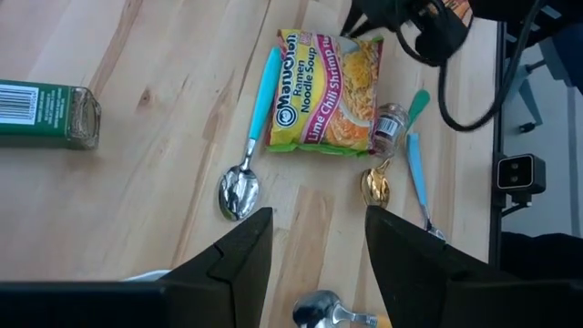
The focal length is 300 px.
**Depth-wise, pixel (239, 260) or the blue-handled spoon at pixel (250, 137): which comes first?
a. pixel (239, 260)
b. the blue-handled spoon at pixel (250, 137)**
a

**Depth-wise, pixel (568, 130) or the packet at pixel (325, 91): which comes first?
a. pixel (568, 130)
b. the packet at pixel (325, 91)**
b

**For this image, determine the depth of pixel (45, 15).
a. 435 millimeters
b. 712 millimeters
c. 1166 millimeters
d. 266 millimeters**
d

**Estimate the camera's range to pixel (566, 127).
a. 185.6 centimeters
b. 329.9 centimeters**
a

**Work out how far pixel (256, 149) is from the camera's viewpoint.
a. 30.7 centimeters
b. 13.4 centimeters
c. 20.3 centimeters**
a

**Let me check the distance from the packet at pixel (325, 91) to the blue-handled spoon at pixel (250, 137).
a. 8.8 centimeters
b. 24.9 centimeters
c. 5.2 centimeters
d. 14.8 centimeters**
a

